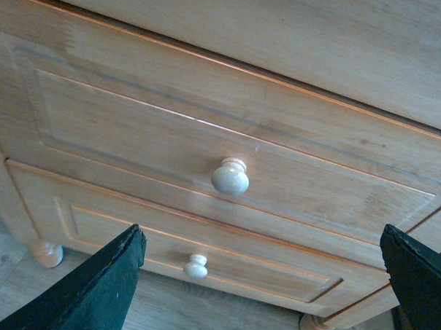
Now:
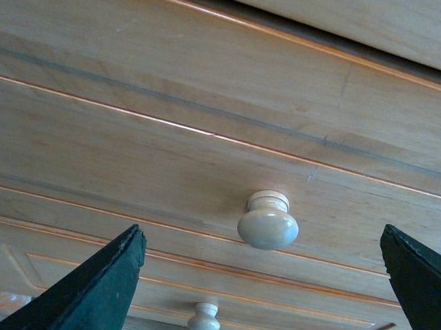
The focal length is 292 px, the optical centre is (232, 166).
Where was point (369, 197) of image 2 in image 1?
[296, 164]
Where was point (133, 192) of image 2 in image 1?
[148, 157]
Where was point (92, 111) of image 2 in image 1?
[127, 103]
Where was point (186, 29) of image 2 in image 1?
[180, 61]
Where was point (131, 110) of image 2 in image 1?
[149, 103]
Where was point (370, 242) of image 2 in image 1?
[304, 199]
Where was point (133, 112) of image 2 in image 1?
[150, 104]
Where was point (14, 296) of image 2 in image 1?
[51, 249]
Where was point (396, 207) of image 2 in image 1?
[315, 172]
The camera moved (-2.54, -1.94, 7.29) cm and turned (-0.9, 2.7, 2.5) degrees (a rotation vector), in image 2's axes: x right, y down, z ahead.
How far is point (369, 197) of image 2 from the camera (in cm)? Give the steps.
Same point in image 1: (296, 164)
Lens distortion: small
Corrected for the turn = (296, 164) rotated by (0.9, -2.7, -2.5) degrees = (281, 157)
Disparity in x = 281 - 369 = -88 px
Pixels from centre = 281 - 232 = 49 px
Depth = (focal length * move right - pixels from centre * move ahead) / disparity = (292 * (-2.54) - 49 * 7.29) / (-88) = (-741.68 - 357.21) / (-88) = -1098.89 / (-88) = 12.5 cm
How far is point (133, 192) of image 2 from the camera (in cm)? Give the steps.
Same point in image 1: (148, 157)
Lens distortion: small
Corrected for the turn = (148, 157) rotated by (0.9, -2.7, -2.5) degrees = (132, 156)
Disparity in y = 156 - 192 = -36 px
Pixels from centre = 156 - 166 = -10 px
Depth = (focal length * move down - pixels from centre * move ahead) / disparity = (292 * (-1.94) - (-10) * 7.29) / (-36) = (-566.48 - (-72.9)) / (-36) = -493.58 / (-36) = 13.7 cm
